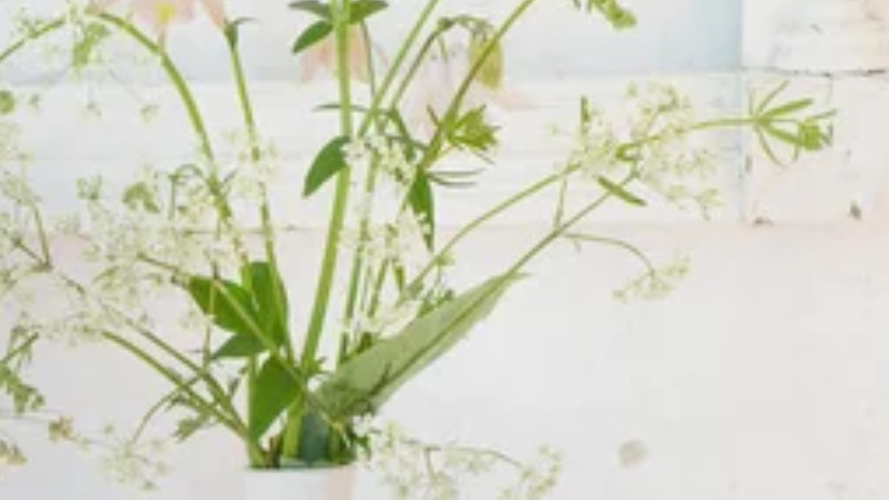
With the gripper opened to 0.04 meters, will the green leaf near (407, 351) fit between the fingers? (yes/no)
Yes

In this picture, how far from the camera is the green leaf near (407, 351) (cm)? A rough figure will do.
156

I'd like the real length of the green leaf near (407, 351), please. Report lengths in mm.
79

